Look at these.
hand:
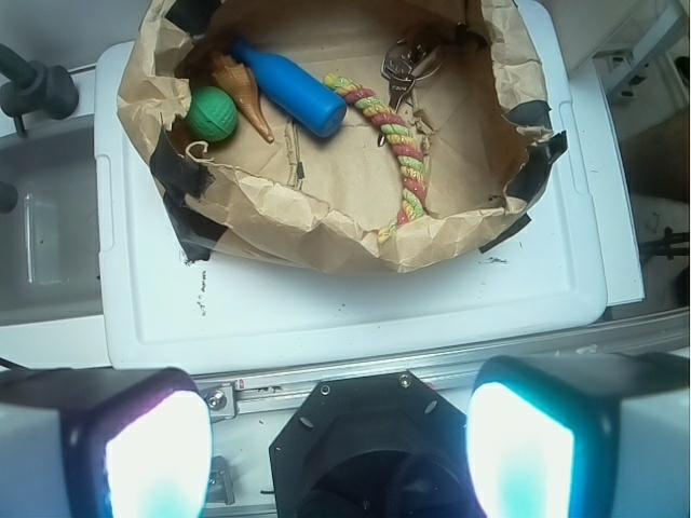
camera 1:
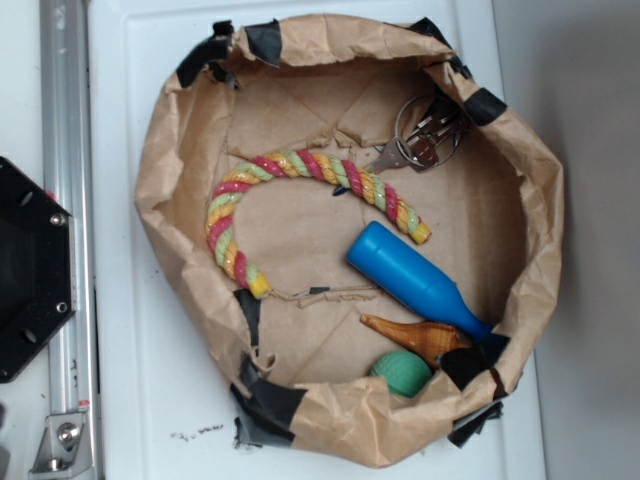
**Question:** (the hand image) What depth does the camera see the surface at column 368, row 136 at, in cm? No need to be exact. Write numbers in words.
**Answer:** Thirty centimetres.

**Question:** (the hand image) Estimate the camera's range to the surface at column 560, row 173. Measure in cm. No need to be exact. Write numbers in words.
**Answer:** Thirty centimetres.

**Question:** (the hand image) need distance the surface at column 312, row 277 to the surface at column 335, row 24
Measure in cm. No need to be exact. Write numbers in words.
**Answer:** Twenty-two centimetres.

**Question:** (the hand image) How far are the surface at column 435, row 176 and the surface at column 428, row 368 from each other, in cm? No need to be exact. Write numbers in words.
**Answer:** Sixteen centimetres.

